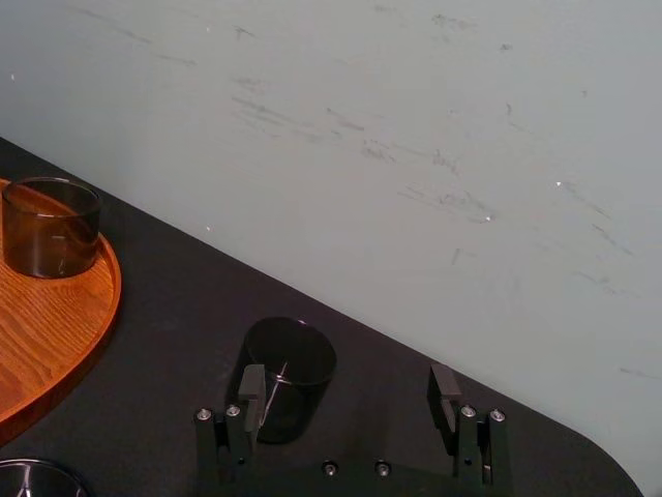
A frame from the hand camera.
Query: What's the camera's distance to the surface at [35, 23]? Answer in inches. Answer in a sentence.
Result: From the lens, the surface at [35, 23] is about 18 in away.
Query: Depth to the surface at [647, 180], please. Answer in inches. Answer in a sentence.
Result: The surface at [647, 180] appears at a camera distance of 13 in.
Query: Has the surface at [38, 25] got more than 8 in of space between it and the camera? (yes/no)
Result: Yes.
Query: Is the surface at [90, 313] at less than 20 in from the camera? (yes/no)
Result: Yes.
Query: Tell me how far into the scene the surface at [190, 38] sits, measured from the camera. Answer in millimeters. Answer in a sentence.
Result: In this image, the depth of the surface at [190, 38] is roughly 400 mm.
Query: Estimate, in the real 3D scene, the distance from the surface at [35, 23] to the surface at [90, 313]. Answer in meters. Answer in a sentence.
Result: The actual distance between the surface at [35, 23] and the surface at [90, 313] is close to 0.36 m.
